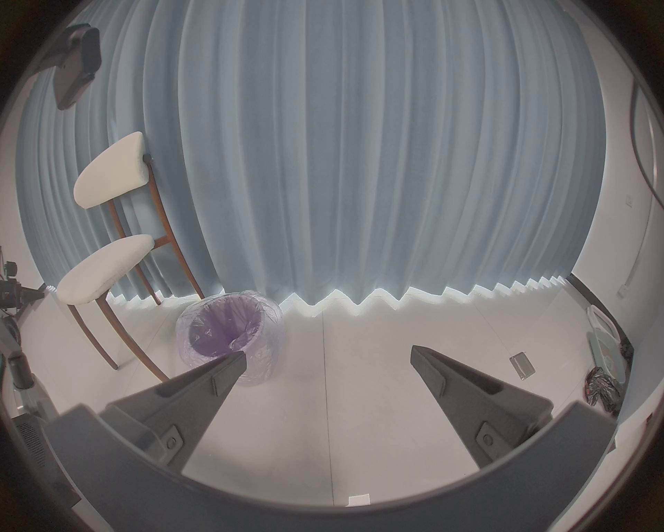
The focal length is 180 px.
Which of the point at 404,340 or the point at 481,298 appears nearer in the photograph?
the point at 404,340

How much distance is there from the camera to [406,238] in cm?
64.4

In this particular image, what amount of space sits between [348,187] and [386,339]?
56.6 cm

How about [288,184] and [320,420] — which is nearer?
[320,420]

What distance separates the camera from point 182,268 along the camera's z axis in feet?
2.297

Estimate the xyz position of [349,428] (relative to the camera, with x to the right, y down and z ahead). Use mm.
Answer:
(51, 447, 395)

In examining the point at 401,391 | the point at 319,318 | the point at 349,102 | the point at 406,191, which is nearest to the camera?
the point at 349,102

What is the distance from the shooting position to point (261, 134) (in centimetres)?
43.1

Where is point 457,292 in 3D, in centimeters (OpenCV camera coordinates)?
(67.0, 13.3, 83.3)

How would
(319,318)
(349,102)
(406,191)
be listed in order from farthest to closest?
(319,318) > (406,191) > (349,102)

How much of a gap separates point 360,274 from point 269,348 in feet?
1.356

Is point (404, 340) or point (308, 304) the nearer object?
point (404, 340)

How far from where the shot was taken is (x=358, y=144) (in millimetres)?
461

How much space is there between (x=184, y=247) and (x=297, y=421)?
0.738 meters

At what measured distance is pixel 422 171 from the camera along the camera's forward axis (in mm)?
494

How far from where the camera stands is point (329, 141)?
0.468 metres

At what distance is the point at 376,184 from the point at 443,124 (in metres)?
0.287

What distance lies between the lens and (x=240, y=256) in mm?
699

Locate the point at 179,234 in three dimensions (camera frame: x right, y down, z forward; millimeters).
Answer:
(-587, -126, 562)

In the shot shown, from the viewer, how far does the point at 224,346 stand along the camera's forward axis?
0.441 m

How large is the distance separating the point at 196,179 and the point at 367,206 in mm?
562

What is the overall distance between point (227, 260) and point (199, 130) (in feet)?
1.585

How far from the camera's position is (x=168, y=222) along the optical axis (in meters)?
0.517
